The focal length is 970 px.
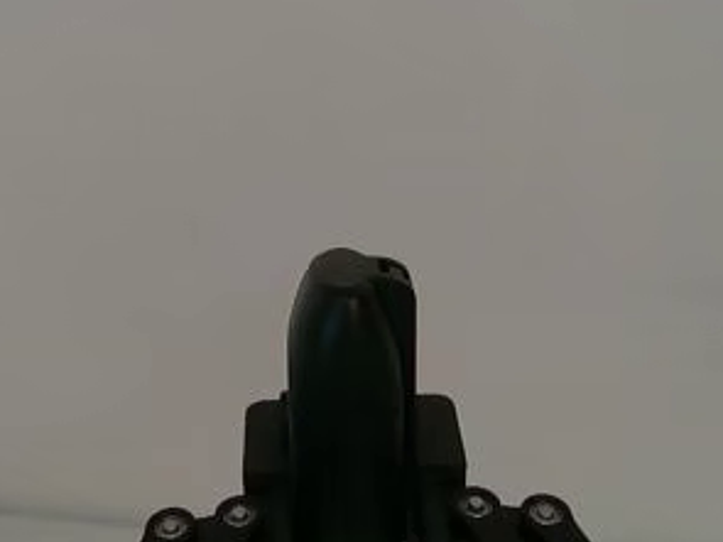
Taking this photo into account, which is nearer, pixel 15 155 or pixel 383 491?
pixel 383 491

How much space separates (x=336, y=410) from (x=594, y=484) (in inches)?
16.04

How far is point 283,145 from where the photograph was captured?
19.23 inches

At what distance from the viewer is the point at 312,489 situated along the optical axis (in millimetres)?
155

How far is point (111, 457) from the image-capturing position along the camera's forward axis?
1.990 ft

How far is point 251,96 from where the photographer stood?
1.584 feet

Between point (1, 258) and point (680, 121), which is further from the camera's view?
point (1, 258)

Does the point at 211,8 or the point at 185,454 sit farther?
the point at 185,454

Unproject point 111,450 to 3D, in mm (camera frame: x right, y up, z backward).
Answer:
(-158, -113, -605)

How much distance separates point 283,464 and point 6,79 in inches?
16.69

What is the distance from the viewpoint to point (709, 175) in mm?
442

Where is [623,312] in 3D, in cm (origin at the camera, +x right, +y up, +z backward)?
(12.8, -2.0, -48.0)

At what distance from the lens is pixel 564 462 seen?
526 mm

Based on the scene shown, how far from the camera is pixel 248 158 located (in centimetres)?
49.6

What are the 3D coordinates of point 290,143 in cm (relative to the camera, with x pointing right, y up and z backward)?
(-3.7, 6.5, -48.7)

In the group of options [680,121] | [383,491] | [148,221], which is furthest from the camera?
[148,221]

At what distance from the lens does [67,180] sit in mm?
530

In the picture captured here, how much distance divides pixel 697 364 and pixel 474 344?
10.9 centimetres

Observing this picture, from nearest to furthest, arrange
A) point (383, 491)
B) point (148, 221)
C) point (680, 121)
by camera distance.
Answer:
point (383, 491) → point (680, 121) → point (148, 221)

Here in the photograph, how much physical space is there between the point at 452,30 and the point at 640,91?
0.090 metres

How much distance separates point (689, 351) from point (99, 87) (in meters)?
0.330

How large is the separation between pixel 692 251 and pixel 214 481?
31.2 cm

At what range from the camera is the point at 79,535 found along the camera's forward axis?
594 mm
